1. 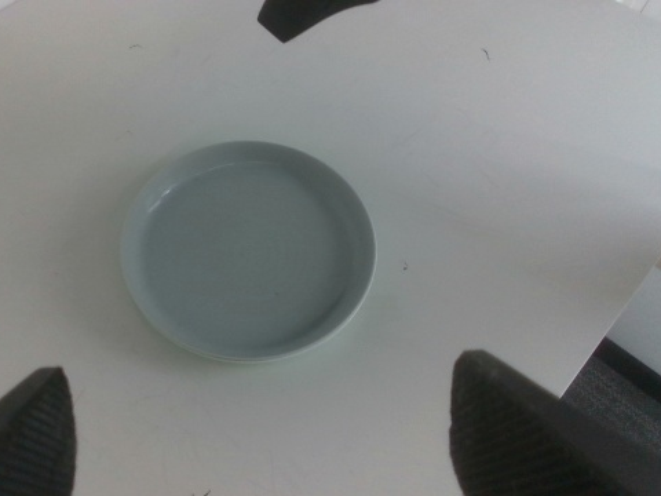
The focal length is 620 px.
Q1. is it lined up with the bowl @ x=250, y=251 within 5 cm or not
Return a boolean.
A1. false

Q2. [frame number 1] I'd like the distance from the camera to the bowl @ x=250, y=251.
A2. I'd estimate 48.6 cm.

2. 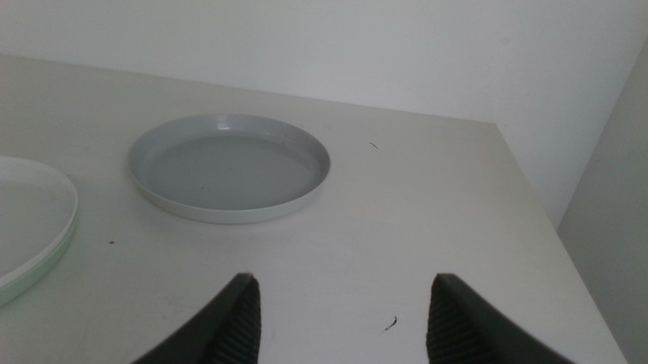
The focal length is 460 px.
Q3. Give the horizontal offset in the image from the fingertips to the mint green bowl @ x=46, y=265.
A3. Something like 19.4 cm left.

